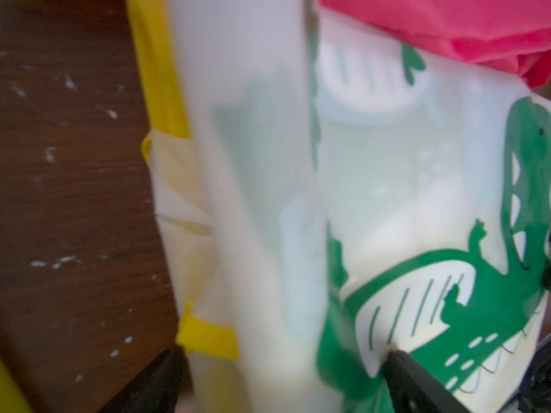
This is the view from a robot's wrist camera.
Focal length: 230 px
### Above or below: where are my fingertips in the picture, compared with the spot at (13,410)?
Above

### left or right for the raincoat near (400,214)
Right

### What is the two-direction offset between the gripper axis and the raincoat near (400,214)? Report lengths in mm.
41 millimeters right, 53 millimeters up

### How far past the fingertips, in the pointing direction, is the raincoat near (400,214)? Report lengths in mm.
12 millimeters

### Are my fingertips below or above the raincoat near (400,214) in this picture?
Below

